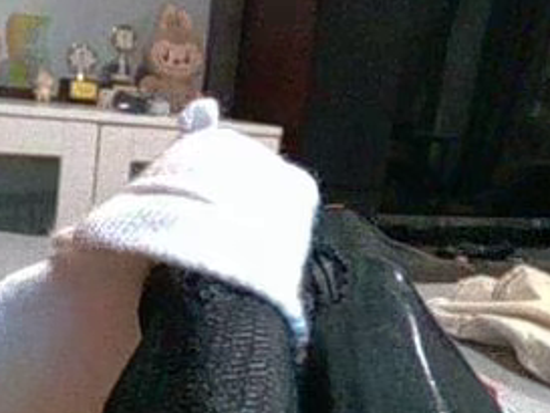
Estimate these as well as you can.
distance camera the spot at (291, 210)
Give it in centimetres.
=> 8.2 cm
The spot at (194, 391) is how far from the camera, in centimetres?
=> 6.1 cm
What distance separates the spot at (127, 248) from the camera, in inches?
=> 2.9 in
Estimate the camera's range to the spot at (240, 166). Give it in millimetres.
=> 84 mm
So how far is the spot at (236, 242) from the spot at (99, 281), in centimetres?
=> 2.0 cm
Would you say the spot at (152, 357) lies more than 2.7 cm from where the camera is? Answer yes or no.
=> yes
